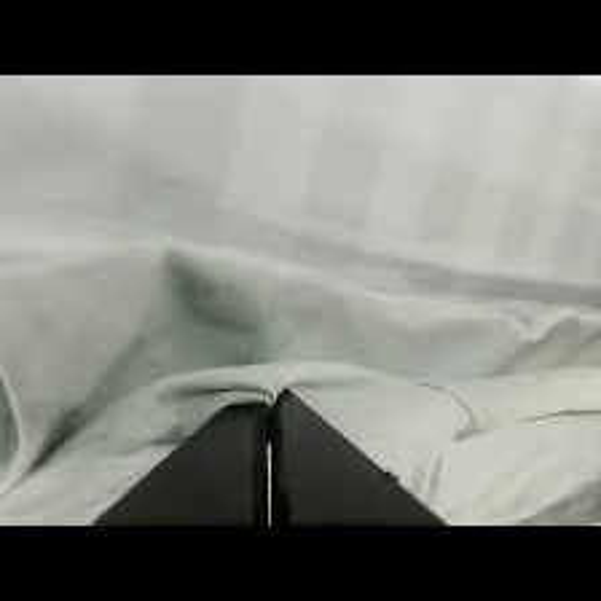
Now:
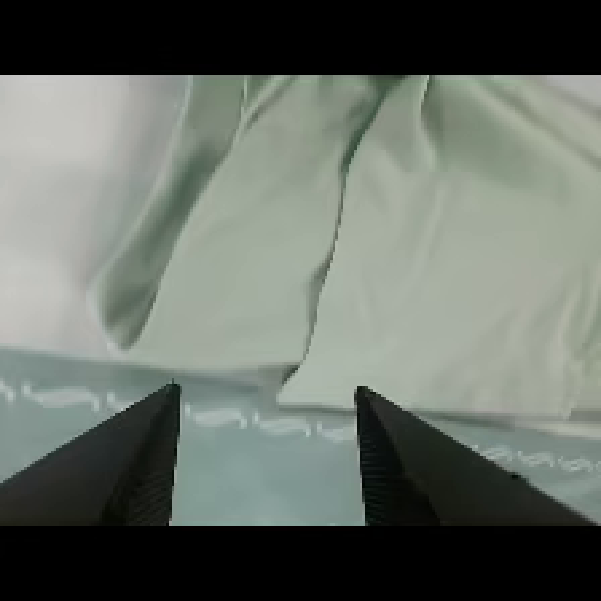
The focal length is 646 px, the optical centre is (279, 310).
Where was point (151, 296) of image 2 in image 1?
out of view
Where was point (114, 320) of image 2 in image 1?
out of view
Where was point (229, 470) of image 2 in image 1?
out of view
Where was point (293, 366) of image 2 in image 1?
out of view
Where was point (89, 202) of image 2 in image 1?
out of view
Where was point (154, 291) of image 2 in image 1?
out of view
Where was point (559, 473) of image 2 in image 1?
out of view
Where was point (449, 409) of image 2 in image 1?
out of view
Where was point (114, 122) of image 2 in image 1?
out of view
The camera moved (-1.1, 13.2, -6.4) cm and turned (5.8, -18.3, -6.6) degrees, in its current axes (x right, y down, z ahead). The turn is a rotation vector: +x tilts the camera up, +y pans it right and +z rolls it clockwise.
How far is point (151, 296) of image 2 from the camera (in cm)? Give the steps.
Same point in image 1: out of view, so can't triangulate
Depth ≈ 27.4 cm
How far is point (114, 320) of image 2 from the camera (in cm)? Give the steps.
Same point in image 1: out of view, so can't triangulate
Depth ≈ 27.1 cm
